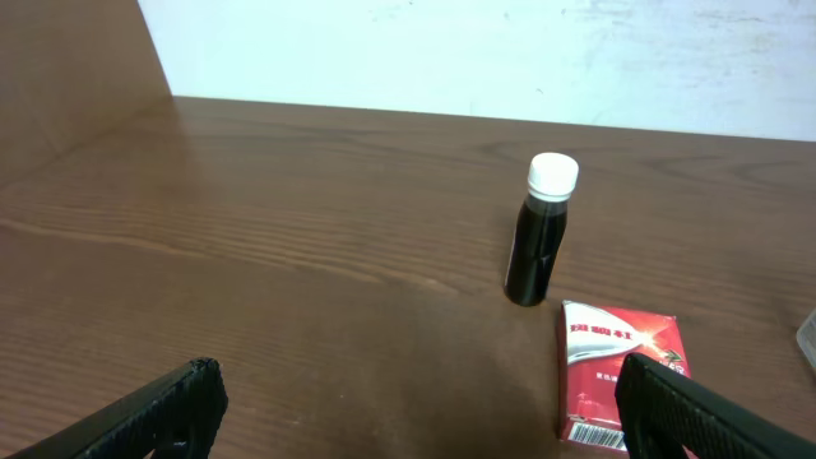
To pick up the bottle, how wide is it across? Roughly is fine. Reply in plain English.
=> From the image, the width of the bottle is estimated at 0.03 meters.
